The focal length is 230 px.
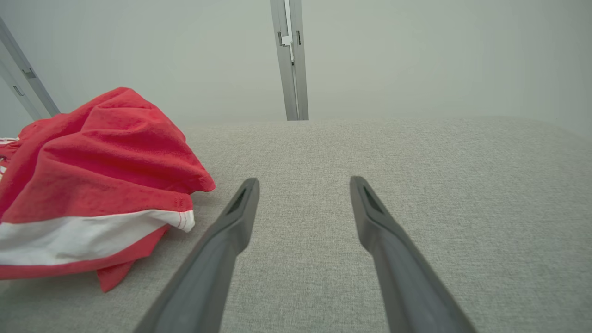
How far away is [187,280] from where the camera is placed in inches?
2.34

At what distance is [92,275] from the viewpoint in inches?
7.85

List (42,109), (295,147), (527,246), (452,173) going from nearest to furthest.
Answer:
(527,246) → (452,173) → (295,147) → (42,109)

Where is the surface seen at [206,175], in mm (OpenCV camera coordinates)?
(-88, 10, 224)

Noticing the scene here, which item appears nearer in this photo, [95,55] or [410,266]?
[410,266]

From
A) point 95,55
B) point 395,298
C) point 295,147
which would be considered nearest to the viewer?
point 395,298

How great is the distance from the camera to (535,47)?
1.801 ft

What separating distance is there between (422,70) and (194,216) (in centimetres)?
67.7

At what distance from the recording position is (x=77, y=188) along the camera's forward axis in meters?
0.16

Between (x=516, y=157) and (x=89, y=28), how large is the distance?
1.11 meters

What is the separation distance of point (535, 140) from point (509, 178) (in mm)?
136

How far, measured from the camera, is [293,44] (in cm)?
64.0

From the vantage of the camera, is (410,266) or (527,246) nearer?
(410,266)

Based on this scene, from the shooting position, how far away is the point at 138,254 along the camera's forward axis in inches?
7.23

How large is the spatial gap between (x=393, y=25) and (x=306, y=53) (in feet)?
0.77

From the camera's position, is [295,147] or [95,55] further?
[95,55]

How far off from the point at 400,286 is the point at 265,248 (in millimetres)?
160

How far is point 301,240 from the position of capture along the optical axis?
20.8cm

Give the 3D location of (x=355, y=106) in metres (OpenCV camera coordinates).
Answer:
(0.185, -0.183, 0.710)

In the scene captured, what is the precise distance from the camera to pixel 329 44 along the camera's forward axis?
2.049 ft

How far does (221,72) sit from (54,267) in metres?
0.66

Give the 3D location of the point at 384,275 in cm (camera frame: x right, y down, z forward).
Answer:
(2.7, 3.4, 6.9)

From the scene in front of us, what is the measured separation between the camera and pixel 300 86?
703 mm
